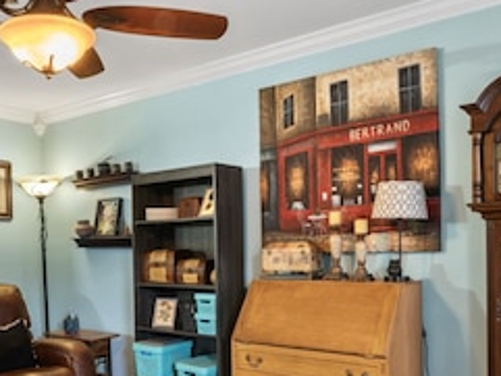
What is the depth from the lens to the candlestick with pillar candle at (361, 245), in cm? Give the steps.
Edge pixels: (361, 218), (360, 280)
Actual span parallel to the image plane: about 33.3 cm
Span in the image = sqrt((361 - 360)^2 + (280 - 218)^2) = 62 px
Focal length: about 560 px
Distance = focal length * actual span / span in the image = 560 * 33.3 / 62 = 300.8 cm
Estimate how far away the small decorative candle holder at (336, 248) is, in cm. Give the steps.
Edge pixels: (335, 209), (335, 279)
Actual span parallel to the image plane: about 39.1 cm
Span in the image = 279 - 209 = 70 px
Distance = focal length * actual span / span in the image = 560 * 39.1 / 70 = 312.8 cm
